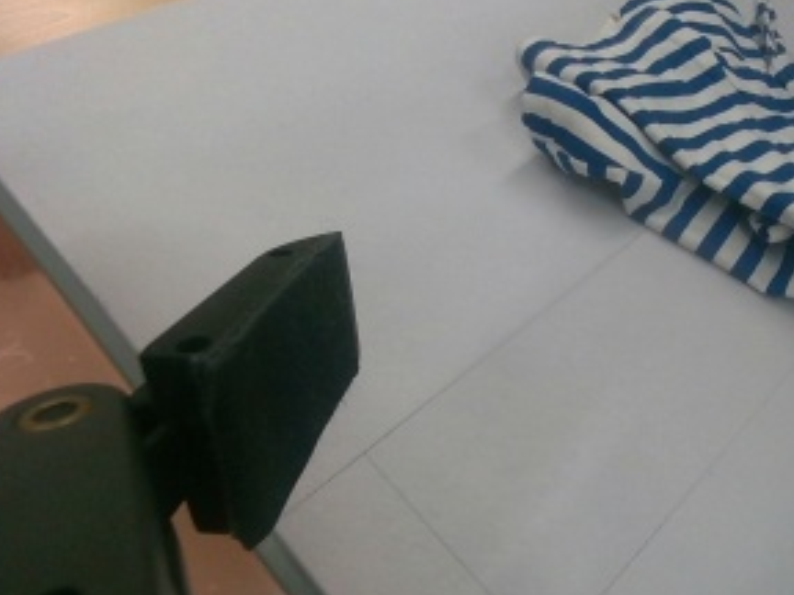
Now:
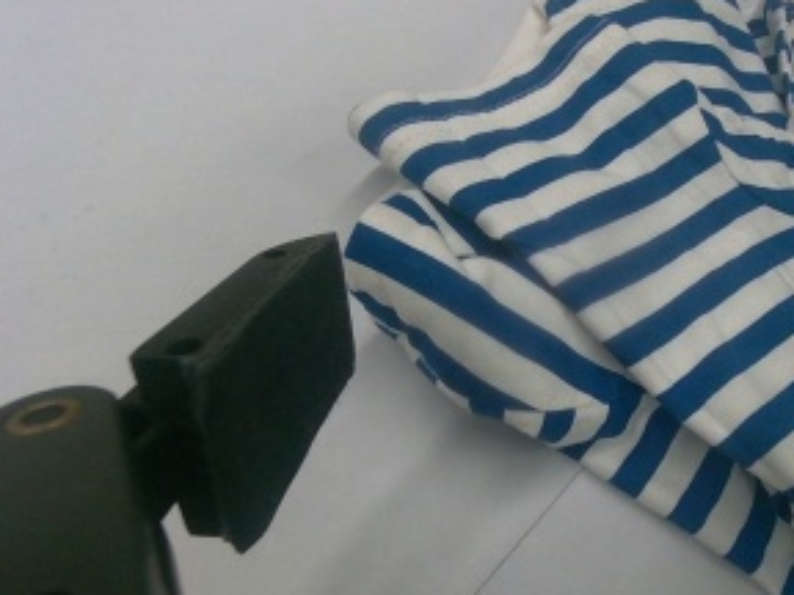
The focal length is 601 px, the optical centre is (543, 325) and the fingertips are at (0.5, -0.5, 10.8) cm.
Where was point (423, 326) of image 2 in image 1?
[565, 124]
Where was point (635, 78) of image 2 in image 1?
[674, 35]
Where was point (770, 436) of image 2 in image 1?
[752, 179]
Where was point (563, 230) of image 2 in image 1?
[636, 93]
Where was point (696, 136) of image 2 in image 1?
[710, 64]
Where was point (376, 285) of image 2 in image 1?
[542, 106]
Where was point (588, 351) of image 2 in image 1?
[649, 149]
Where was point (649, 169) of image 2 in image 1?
[684, 78]
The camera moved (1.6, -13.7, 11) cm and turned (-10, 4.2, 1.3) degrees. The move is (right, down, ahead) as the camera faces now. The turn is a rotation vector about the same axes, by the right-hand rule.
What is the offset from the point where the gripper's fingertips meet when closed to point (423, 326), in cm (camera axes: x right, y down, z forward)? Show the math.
Same point in image 1: (565, 124)
Lens distortion: small
Without the rotation = (565, 124) rotated by (10, -4.2, -1.3) degrees = (515, -1)
Disparity in y = -1 - 326 = -327 px
Pixels from centre = -1 - 325 = -326 px
Depth = (focal length × move down - pixels from centre × move ahead) / disparity = (601 × (-13.7) - (-326) × 11) / (-327) = (-8233.7 - (-3586)) / (-327) = -4647.7 / (-327) = 14.2 cm
Right of the camera = (x - centre x) × depth / focal length = (423 - 543) × 14.2 / 601 = -2.8 cm
Down from the camera = (y - centre y) × depth / focal length = (326 - 325) × 14.2 / 601 = 0.0 cm
From the fingertips = (right, down, depth) - fingertips = (-2.8, 0.0, 14.2) - (0.5, -0.5, 10.8) = (-3.3, 0.5, 3.4) cm
Would closing now pinch that exact spot? no
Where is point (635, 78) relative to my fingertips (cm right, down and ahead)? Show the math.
Same point in image 1: (674, 35)
Lens distortion: small
Without the rotation = (674, 35) rotated by (10, -4.2, -1.3) degrees = (632, -105)
Disparity in y = -105 - 78 = -183 px
Pixels from centre = -105 - 325 = -430 px
Depth = (focal length × move down - pixels from centre × move ahead) / disparity = (601 × (-13.7) - (-430) × 11) / (-183) = (-8233.7 - (-4730)) / (-183) = -3503.7 / (-183) = 19.1 cm
Right of the camera = (x - centre x) × depth / focal length = (635 - 543) × 19.1 / 601 = 2.9 cm
Down from the camera = (y - centre y) × depth / focal length = (78 - 325) × 19.1 / 601 = -7.8 cm
From the fingertips = (right, down, depth) - fingertips = (2.9, -7.8, 19.1) - (0.5, -0.5, 10.8) = (2.4, -7.3, 8.3) cm
Would closing now pinch that exact spot? no
